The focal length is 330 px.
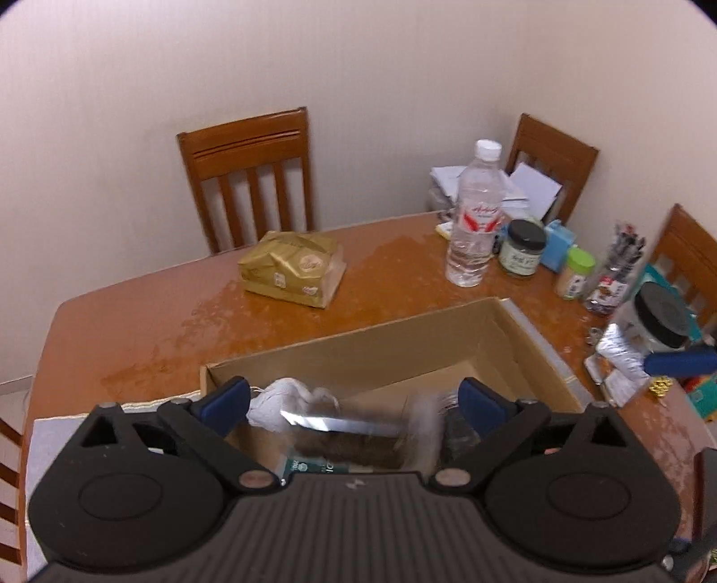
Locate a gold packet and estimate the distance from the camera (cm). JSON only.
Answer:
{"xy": [291, 269], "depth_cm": 42.9}

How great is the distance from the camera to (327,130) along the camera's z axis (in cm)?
95.3

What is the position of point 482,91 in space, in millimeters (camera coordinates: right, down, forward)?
(478, -787, 1003)

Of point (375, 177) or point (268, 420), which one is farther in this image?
point (375, 177)

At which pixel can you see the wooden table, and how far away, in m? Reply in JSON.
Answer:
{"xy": [157, 314], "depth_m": 0.441}

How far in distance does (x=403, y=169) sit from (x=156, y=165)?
2.757 feet

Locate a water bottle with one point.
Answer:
(475, 224)

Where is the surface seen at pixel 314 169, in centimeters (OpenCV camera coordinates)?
(-13.1, -43.2, 102.3)

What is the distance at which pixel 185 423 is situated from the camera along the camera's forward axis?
0.272 feet

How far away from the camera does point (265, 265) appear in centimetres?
43.9

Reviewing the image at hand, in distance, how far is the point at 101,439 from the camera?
7.0 centimetres

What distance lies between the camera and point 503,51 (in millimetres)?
896

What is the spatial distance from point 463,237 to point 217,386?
0.356 metres

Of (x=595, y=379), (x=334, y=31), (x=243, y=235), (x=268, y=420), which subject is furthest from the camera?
(x=243, y=235)

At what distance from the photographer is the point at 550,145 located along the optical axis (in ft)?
3.218

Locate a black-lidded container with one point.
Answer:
(659, 321)

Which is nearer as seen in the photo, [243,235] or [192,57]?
[192,57]

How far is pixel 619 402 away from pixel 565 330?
0.144 meters

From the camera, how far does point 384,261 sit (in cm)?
53.5

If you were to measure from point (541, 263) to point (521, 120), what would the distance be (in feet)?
2.917

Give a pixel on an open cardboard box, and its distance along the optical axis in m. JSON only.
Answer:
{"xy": [403, 345], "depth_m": 0.319}

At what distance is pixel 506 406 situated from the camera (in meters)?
0.104

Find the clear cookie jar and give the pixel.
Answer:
(359,442)
